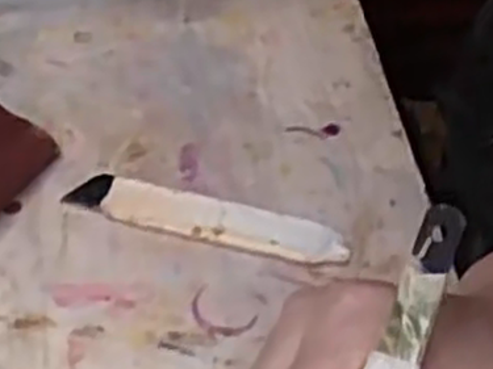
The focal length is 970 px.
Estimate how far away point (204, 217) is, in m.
0.36
